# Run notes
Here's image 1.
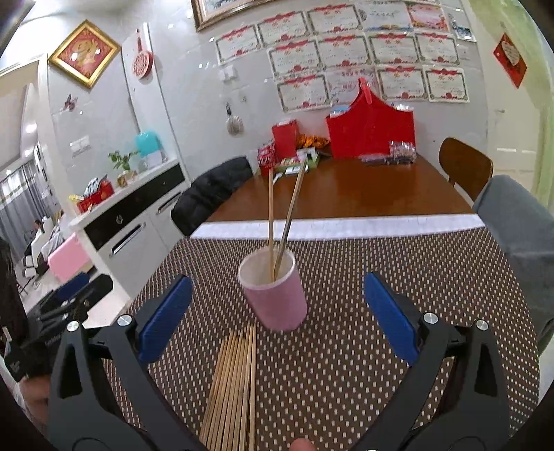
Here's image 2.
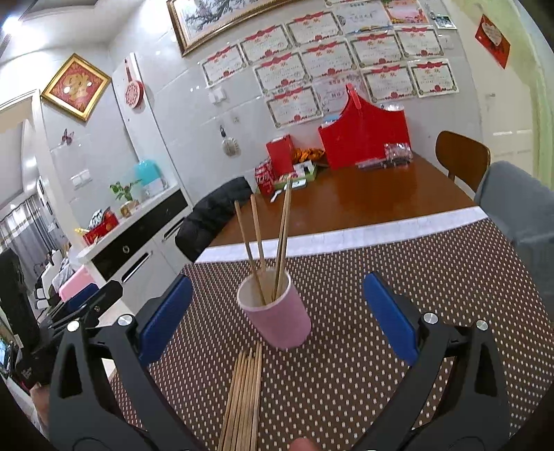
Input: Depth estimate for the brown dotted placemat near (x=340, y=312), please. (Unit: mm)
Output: Maybe 309 millimeters.
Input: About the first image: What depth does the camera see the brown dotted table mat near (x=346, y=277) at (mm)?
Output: Estimated at 353 millimeters.
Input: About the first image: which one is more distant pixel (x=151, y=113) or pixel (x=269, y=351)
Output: Farther: pixel (x=151, y=113)
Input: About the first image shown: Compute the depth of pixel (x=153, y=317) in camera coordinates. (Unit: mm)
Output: Roughly 70 millimeters.
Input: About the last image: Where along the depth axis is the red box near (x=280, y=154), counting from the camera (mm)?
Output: Around 1038 millimeters.
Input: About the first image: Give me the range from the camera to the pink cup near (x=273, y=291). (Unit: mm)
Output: Looks like 248 millimeters.
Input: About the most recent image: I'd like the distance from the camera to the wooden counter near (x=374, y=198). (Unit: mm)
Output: It's about 592 millimeters away.
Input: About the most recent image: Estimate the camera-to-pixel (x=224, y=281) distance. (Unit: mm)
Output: The camera is 487 millimeters from pixel (x=224, y=281).
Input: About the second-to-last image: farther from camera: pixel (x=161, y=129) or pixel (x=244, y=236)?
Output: Pixel (x=161, y=129), I'd say.
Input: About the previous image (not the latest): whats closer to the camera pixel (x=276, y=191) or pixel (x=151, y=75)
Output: Pixel (x=276, y=191) sits closer.
